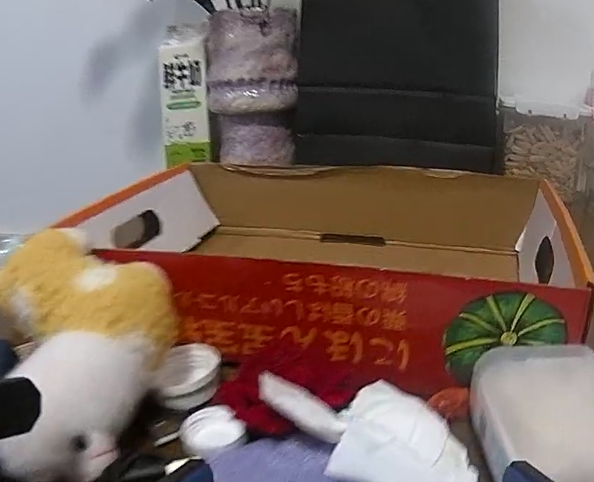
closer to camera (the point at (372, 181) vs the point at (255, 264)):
The point at (255, 264)
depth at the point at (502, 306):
23.9 centimetres
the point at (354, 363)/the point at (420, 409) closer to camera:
The point at (420, 409)
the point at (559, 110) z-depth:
59.3 centimetres
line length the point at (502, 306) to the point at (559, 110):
45.8 centimetres
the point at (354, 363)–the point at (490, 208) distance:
23.9 centimetres
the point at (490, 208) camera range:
44.8 centimetres
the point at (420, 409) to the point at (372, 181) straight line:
28.8 centimetres
